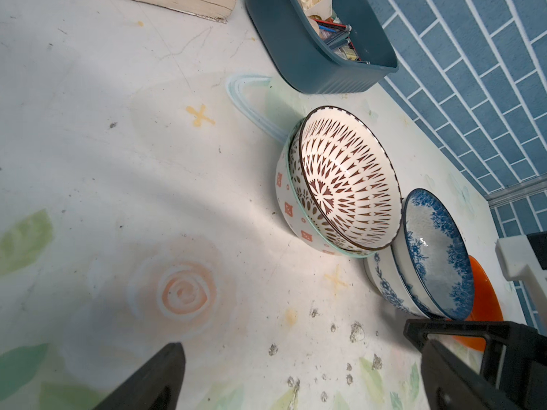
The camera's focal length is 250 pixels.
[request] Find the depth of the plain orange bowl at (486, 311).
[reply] Close to 31.2cm.
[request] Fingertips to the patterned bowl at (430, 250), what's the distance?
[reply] 24.1cm.
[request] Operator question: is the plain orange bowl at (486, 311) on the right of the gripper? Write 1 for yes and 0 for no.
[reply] 1
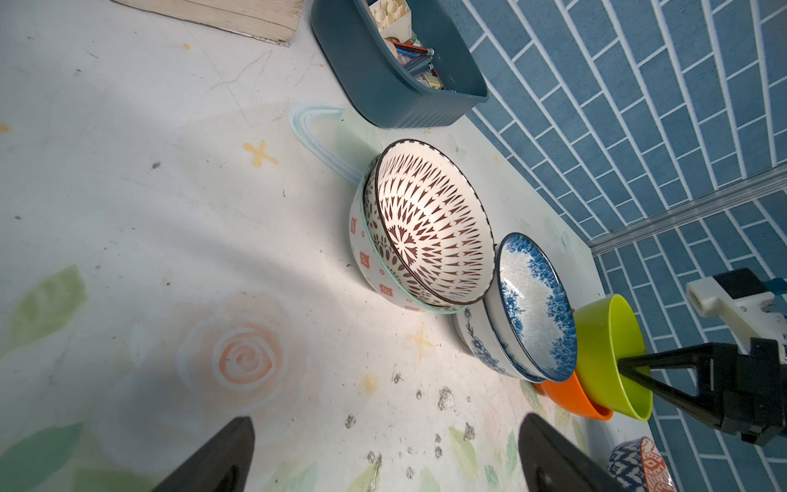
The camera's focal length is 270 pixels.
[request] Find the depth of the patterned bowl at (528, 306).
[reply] Close to 28.4cm.
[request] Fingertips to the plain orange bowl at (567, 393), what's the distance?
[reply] 26.1cm.
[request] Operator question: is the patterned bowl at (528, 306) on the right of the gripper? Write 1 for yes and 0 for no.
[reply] 1
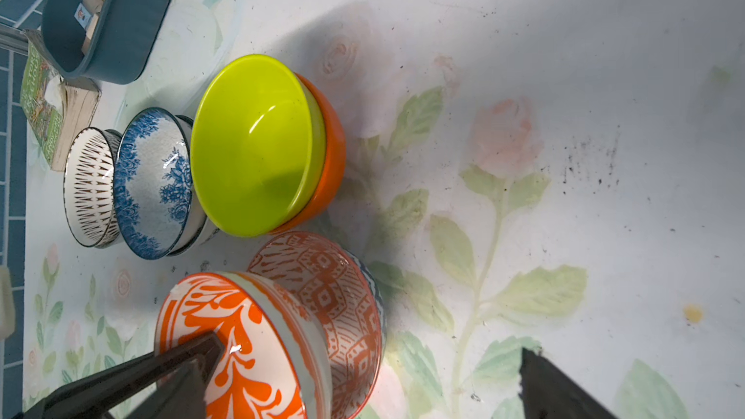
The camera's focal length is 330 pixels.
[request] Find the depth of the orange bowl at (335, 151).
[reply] Close to 22.1cm.
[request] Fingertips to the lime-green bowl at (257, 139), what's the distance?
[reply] 20.0cm.
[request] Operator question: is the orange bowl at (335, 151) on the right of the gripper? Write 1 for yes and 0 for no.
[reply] 0
